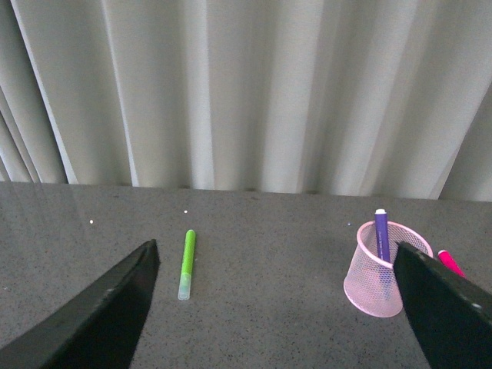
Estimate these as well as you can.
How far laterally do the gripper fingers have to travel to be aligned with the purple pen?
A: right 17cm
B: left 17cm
A
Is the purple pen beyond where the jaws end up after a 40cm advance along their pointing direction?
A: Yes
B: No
B
